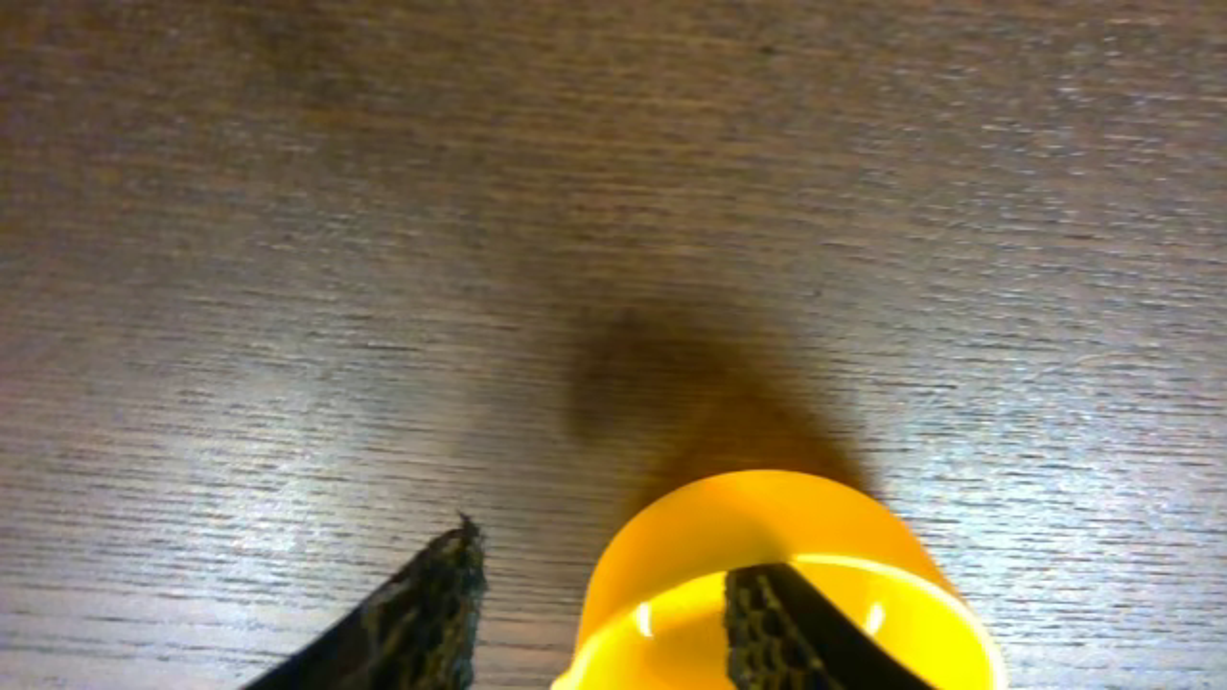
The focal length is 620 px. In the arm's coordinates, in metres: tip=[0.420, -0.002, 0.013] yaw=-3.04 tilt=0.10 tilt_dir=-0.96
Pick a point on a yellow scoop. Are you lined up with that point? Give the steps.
Yellow scoop: at (748, 518)
Where the gripper would land: (615, 487)
Error right in the picture ≈ 0.022 m
Error up in the picture ≈ 0.007 m, ignoring height (the point only appears below the landing spot because of the viewpoint)
Picture right, in the arm's axes = (cos(yaw), sin(yaw)) = (cos(-3.04), sin(-3.04)) = (-0.995, -0.101)
Picture up, in the arm's axes = (-sin(yaw), cos(yaw)) = (0.101, -0.995)
Move = error right × picture right + error up × picture up = 0.022 × (-0.995, -0.101) + 0.007 × (0.101, -0.995) = (-0.021, -0.009) m
Target = tip + move = (0.420, -0.002) + (-0.021, -0.009) = (0.399, -0.011) m
Distance to move = √((-0.021)² + (-0.009)²) = 0.023 m
Lined up (within 0.02 m)? 0.023 ≥ 0.02, so no
